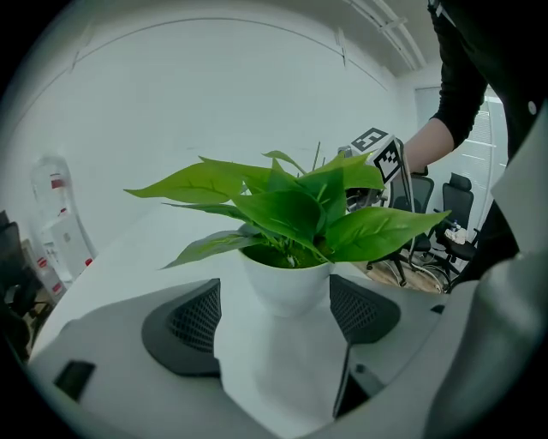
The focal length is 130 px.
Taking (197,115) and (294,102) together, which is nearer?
(197,115)

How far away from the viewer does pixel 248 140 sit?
2.531 feet

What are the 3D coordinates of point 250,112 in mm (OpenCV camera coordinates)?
(-166, -690, 704)

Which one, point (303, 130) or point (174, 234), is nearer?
point (174, 234)

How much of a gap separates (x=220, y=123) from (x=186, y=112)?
232mm

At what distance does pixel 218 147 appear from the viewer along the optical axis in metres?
0.723

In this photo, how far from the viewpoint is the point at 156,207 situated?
0.644 meters

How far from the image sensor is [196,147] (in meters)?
0.674

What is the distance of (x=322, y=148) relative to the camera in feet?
3.215

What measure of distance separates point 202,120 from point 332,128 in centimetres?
101.4

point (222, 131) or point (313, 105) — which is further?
point (313, 105)

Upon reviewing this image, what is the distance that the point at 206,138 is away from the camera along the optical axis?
677 mm

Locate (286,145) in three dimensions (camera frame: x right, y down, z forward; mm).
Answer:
(78, -529, 870)

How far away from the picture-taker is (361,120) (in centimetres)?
101.8

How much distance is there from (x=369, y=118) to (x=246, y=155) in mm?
1448

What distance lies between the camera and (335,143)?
3.293 ft

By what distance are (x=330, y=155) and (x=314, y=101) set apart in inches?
18.57

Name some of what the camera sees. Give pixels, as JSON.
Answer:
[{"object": "white pot", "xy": [285, 288]}]
